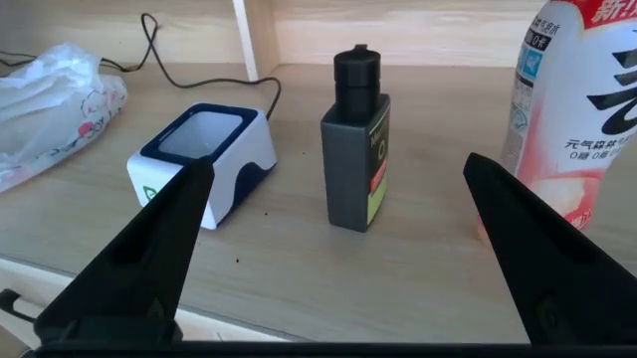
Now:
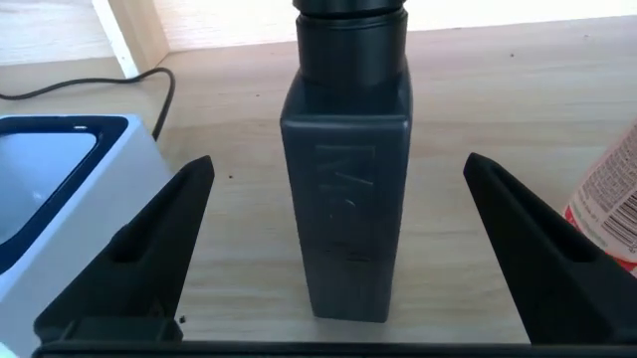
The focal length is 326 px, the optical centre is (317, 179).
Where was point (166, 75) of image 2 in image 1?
[275, 82]
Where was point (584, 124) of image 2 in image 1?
hidden
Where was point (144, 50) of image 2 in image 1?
[264, 62]
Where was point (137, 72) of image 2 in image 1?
[257, 77]
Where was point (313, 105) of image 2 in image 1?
[332, 118]
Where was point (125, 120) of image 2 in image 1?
[256, 112]
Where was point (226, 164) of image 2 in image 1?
[302, 145]
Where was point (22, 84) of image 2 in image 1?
[186, 77]
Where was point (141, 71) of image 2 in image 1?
[260, 77]
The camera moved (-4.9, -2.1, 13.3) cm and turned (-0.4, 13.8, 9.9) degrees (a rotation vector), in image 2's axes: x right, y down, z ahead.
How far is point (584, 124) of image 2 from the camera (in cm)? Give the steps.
Same point in image 1: hidden, so can't triangulate
Depth by eye ≈ 24.6 cm
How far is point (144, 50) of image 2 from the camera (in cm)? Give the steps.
Same point in image 1: (264, 62)
Lens distortion: small
Corrected for the turn = (264, 62) rotated by (0.4, -13.8, -9.9) degrees = (157, 69)
Shift in y = 69 - 50 = 19 px
Pixels from centre = 69 - 179 = -110 px
Depth = (focal length × move down - pixels from centre × move ahead) / shift = (326 × (-2.1) - (-110) × 13.3) / 19 = (-684.6 - (-1463)) / 19 = 778.4 / 19 = 41.0 cm
